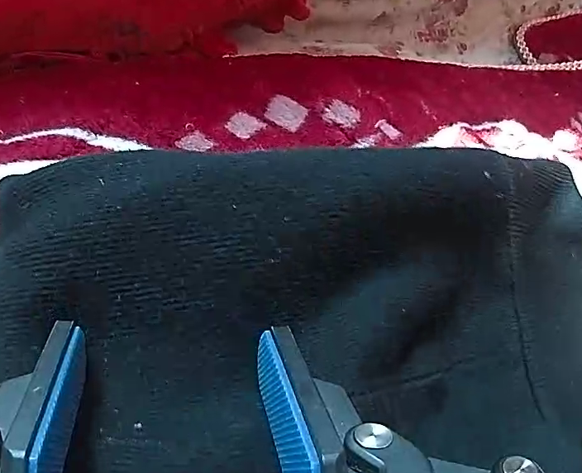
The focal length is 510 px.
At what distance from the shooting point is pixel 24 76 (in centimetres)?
25.8

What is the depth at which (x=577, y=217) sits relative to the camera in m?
0.182

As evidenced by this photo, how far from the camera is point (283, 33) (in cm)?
40.5

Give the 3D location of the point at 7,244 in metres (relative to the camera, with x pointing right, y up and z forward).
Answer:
(-0.076, -0.002, 0.122)

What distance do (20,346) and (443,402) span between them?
118 millimetres

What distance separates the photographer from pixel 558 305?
6.55 inches

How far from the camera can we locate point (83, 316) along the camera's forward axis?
0.118m

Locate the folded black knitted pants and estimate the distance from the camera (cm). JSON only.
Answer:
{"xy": [292, 308], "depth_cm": 13.4}

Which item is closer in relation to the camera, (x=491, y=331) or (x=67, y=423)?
(x=67, y=423)

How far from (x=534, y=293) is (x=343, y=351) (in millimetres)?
80

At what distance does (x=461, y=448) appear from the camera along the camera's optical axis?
133 millimetres

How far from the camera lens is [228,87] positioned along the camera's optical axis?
0.279 m

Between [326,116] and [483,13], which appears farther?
[483,13]

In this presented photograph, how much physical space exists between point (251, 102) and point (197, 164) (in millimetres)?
147

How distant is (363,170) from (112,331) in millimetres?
84

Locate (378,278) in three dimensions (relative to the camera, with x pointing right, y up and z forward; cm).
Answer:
(2.5, -1.2, 14.5)

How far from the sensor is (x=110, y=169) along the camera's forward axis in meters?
0.133

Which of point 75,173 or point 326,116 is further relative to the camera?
point 326,116
